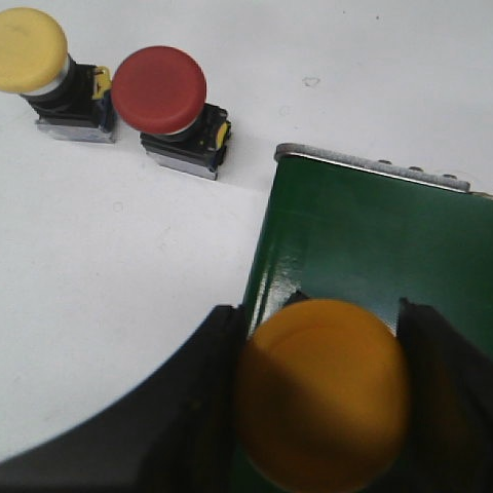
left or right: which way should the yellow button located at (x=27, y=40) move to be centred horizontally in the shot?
right
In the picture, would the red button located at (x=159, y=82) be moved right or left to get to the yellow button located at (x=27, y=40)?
left
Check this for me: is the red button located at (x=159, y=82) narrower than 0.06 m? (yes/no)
yes
